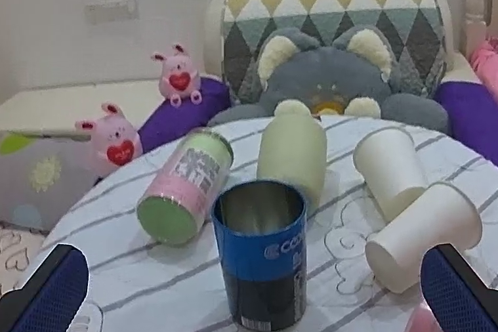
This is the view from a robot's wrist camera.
If this photo were flipped upside down, would the grey plush animal appear below the blue metal cup? Answer: yes
Is it true that the grey plush animal is anywhere but the left half of the image? Answer: yes
To stop the blue metal cup from being pushed sideways into the grey plush animal, which side of the blue metal cup should a stopper go on, left or right, as the camera sees it? Answer: right
Would the grey plush animal need a longer hook than the blue metal cup to pull it in to the camera? Answer: yes
Which of the blue metal cup or the grey plush animal sits with a smaller gap to the image's upper border? Answer: the grey plush animal
